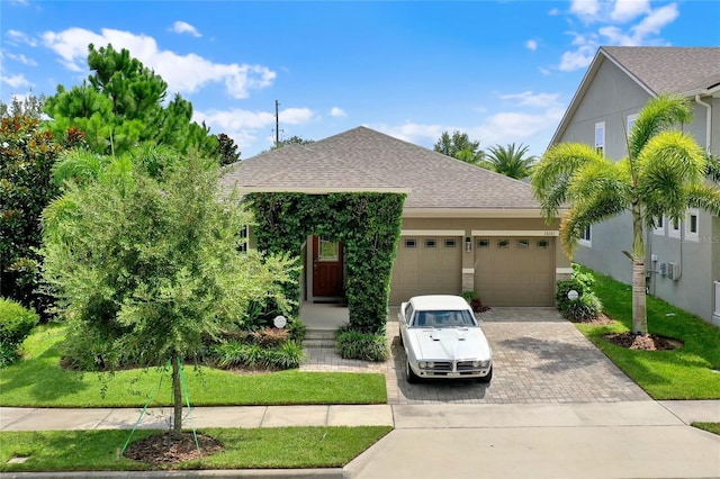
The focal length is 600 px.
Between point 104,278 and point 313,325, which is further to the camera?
point 313,325

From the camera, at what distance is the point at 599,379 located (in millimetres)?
11922

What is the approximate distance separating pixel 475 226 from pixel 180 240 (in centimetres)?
1091

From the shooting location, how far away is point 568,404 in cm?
1066

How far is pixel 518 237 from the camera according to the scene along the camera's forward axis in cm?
1759

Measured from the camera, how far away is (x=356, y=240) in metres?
14.0

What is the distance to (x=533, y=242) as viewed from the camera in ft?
57.9

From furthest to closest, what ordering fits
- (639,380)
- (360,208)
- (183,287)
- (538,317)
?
(538,317), (360,208), (639,380), (183,287)

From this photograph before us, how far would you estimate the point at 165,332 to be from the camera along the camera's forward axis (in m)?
8.14

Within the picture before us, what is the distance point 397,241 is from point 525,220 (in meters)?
5.26

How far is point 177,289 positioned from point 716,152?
1411 centimetres

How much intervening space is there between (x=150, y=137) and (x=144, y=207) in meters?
18.4

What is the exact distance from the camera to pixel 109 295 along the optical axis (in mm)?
7750

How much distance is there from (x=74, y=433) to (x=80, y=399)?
1567 mm

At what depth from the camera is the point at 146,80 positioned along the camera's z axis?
2545 cm

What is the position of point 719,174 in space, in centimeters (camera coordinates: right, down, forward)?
(839, -151, 1392)

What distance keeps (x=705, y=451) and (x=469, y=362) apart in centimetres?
397

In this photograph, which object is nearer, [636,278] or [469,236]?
[636,278]

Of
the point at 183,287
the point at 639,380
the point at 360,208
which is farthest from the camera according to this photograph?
the point at 360,208

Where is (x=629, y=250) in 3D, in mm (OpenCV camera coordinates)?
(9331, 370, 20656)

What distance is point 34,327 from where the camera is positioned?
48.3ft

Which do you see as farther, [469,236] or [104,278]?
[469,236]

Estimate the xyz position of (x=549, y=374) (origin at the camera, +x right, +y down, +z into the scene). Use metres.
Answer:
(3.89, 2.78, 12.23)
